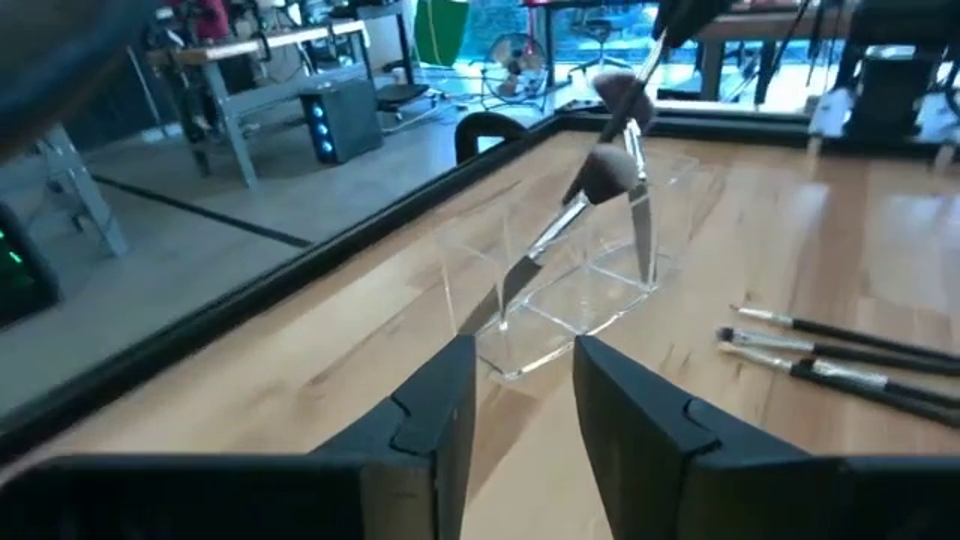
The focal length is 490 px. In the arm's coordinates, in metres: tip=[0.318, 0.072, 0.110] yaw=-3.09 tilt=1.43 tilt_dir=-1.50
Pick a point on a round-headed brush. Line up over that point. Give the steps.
Round-headed brush: at (608, 174)
Spot straight below the gripper: below the picture
Offset right in the picture ≈ 0.052 m
Offset up in the picture ≈ 0.161 m
Picture right, in the arm's axes = (cos(yaw), sin(yaw)) = (cos(-3.09), sin(-3.09)) = (-0.999, -0.052)
Picture up, in the arm's axes = (-sin(yaw), cos(yaw)) = (0.052, -0.999)
Move = offset right × picture right + offset up × picture up = 0.052 × (-0.999, -0.052) + 0.161 × (0.052, -0.999) = (-0.044, -0.164) m
New position = tip + move = (0.318, 0.072) + (-0.044, -0.164) = (0.274, -0.092) m
Length of the move = √((-0.044)² + (-0.164)²) = 0.170 m
Lined up before the move (within 0.02 m)? 0.170 ≥ 0.02, so no
